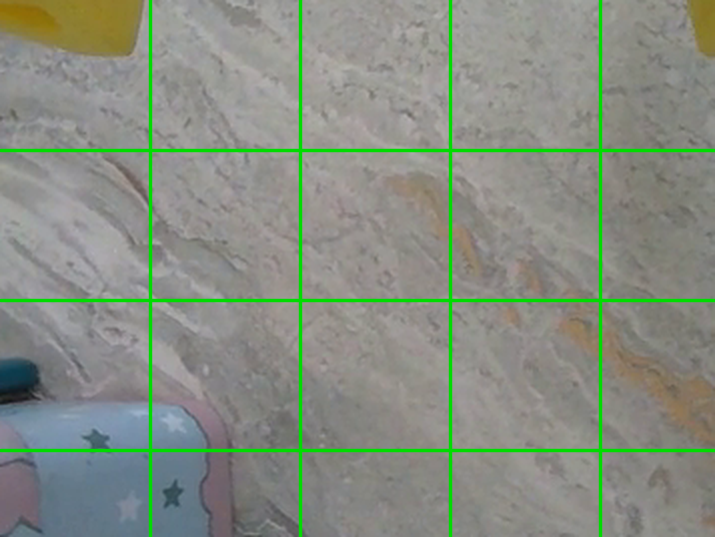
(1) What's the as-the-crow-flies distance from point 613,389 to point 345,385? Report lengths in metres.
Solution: ~0.066 m
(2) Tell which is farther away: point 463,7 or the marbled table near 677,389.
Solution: Point 463,7
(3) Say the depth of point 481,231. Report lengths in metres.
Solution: ~0.177 m
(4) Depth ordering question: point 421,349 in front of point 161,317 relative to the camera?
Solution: Yes
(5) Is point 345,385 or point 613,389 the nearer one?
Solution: Point 613,389
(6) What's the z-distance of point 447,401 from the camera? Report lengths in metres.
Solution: ~0.180 m
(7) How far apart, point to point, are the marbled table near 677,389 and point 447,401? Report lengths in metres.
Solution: ~0.052 m
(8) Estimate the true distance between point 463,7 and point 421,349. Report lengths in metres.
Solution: ~0.080 m
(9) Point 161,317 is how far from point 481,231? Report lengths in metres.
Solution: ~0.098 m
